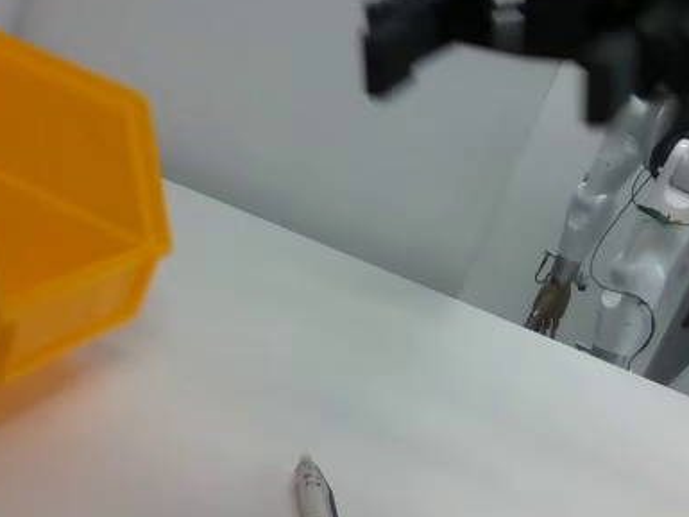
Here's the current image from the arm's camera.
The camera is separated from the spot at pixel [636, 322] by 183.8 centimeters.
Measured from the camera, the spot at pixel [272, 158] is 83.9 centimeters away.
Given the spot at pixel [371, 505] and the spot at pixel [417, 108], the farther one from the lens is the spot at pixel [417, 108].
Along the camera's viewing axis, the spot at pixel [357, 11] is 80.3 centimeters out.
